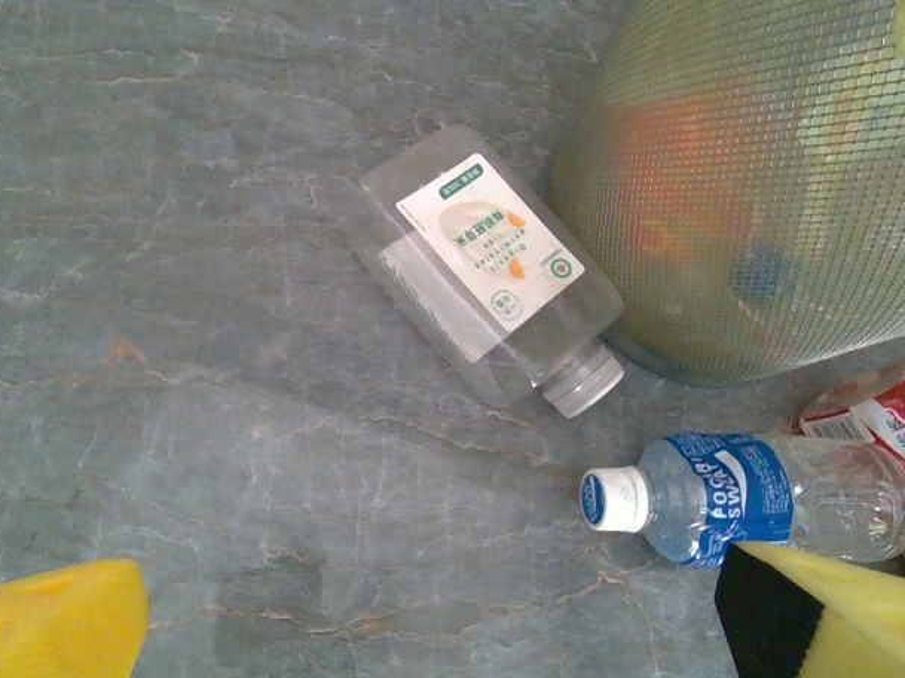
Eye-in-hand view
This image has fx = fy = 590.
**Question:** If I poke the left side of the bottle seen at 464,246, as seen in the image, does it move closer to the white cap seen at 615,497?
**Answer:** yes

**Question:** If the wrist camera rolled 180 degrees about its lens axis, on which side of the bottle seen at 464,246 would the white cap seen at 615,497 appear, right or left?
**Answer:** left

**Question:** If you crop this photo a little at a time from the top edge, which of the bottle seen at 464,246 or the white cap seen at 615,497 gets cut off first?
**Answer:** the bottle

